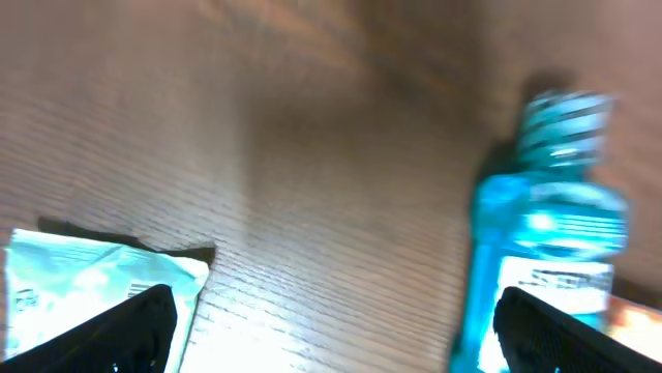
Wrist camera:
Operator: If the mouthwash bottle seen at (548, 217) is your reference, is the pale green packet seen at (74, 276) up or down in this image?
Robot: Down.
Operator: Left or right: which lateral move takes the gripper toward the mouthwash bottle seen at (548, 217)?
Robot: Right.
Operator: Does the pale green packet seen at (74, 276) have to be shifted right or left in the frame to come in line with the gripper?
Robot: Right.
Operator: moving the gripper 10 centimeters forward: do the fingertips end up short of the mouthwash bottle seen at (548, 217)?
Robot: No.
